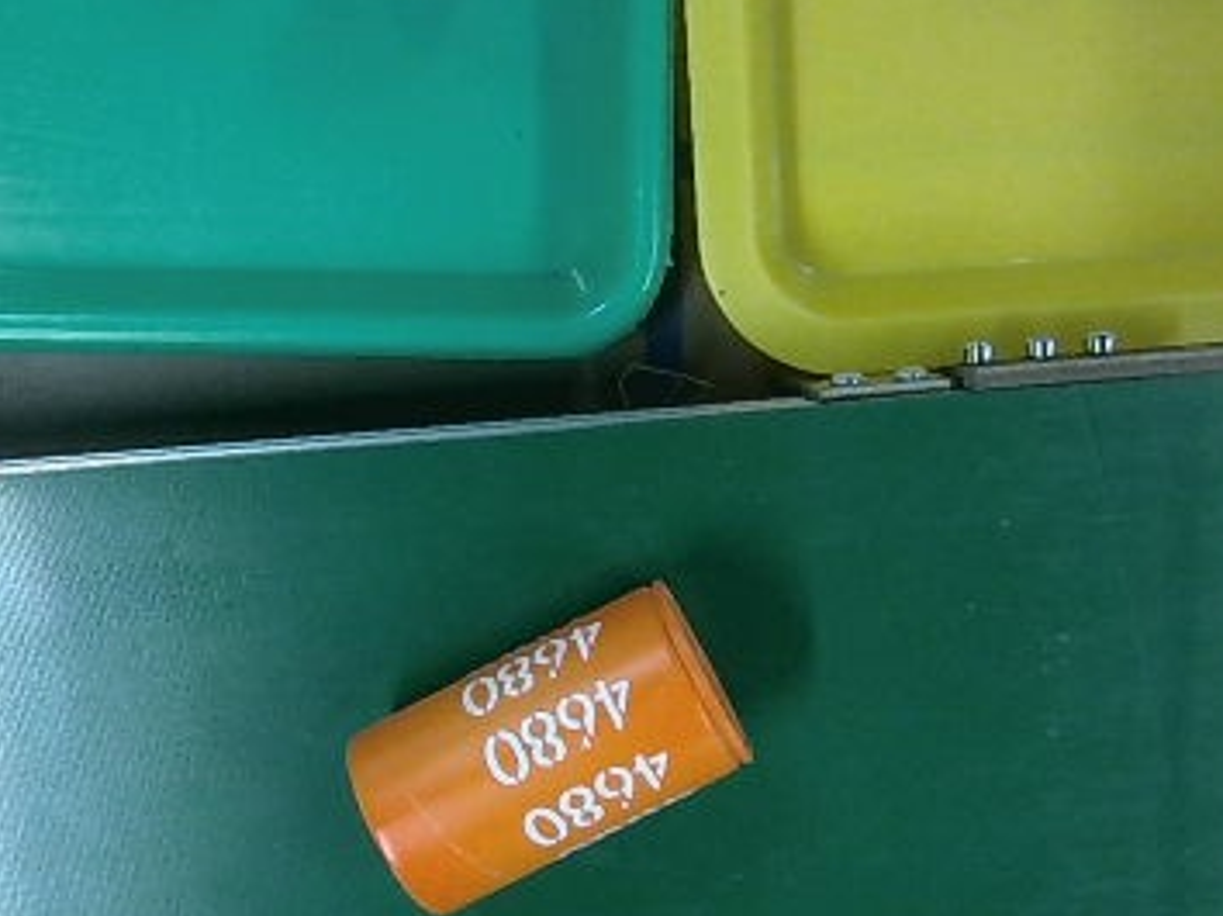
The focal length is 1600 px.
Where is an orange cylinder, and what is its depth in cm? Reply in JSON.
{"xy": [592, 724], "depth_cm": 34.6}
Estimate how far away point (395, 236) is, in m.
0.423
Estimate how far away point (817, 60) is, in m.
0.416
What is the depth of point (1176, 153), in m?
0.423
